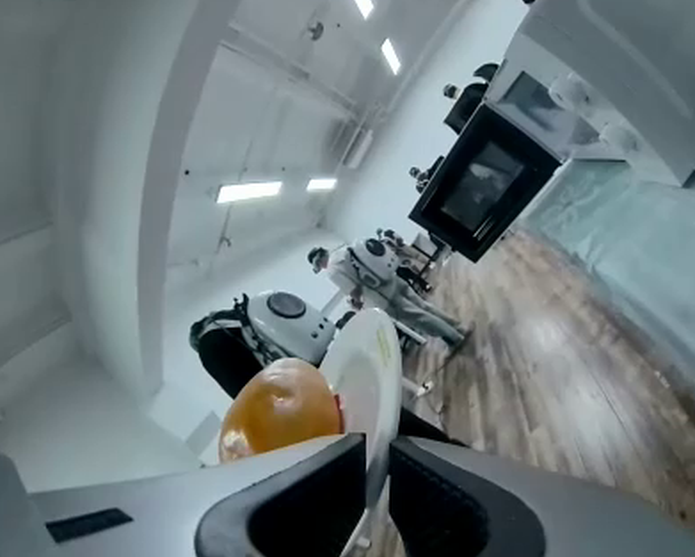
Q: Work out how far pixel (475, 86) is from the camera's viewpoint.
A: 1.3 metres
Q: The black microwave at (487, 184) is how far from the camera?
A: 0.6 metres
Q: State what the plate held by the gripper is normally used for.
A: Serving or holding food.
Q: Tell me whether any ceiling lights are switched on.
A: Yes, several are lit.
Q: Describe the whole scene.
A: A gripper with dark fingers holds a white plate on edge, with a shiny orange, rounded object beside it. Behind it, people wearing white backpack-like gear with round dark parts stand in a large white room with a wood-look floor. The view is tilted, with lit ceiling lights at the top and a black boxy appliance and a pale blue-green surface toward the right.
